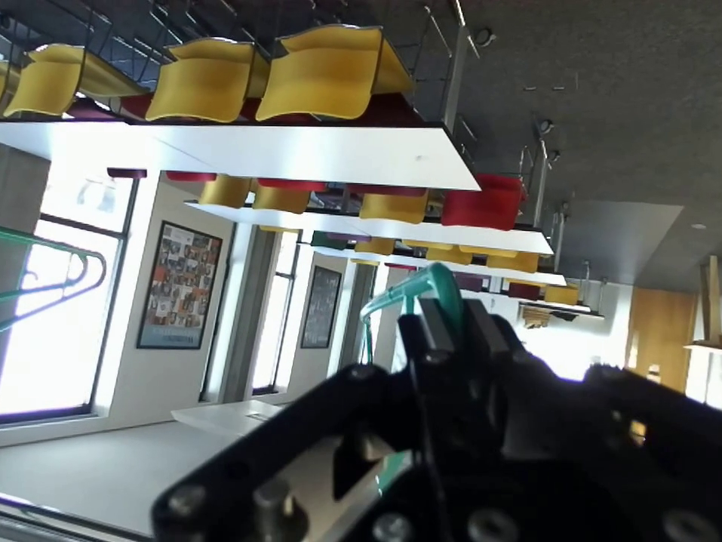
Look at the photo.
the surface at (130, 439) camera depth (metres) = 4.902
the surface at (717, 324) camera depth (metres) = 5.380
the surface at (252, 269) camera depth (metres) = 6.090
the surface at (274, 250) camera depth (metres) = 6.216
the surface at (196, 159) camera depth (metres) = 2.721
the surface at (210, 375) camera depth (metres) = 5.943
